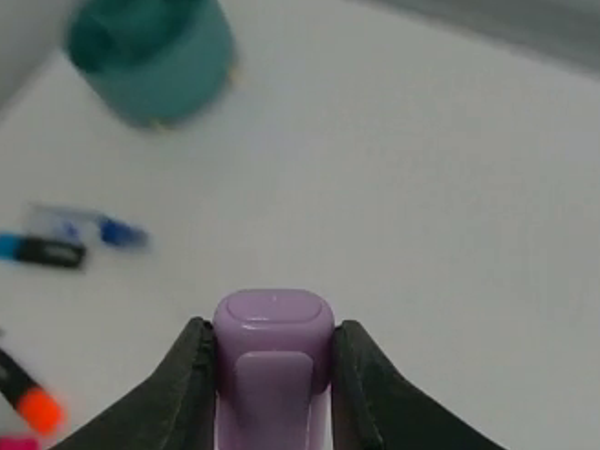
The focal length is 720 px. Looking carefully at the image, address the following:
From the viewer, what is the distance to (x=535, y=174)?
0.57m

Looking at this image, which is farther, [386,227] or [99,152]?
[99,152]

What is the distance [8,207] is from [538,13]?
0.55m

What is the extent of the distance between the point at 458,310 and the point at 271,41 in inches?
13.55

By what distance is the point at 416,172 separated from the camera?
602 mm

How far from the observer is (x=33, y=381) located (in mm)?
610

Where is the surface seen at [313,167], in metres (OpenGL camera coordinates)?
(0.012, 0.051, -0.635)

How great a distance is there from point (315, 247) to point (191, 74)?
0.20 metres

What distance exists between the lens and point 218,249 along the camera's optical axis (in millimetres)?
625

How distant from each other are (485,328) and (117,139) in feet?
1.34

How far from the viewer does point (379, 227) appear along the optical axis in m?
0.59

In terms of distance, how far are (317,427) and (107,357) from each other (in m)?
0.49

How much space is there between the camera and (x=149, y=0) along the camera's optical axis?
2.087 ft

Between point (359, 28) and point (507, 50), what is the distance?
0.475 ft

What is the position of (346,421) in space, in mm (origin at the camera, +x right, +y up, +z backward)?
(7, -29, -107)

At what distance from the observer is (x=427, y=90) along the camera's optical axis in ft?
2.09

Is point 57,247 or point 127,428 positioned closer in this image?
point 127,428

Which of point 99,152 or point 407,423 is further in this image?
point 99,152

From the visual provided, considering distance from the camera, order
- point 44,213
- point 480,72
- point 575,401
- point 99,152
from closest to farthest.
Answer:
1. point 575,401
2. point 480,72
3. point 44,213
4. point 99,152

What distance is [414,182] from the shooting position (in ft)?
1.96

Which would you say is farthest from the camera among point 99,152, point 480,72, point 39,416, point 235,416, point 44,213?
point 99,152

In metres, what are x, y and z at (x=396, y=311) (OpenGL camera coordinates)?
(0.073, -0.066, -0.549)

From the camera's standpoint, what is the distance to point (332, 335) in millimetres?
138
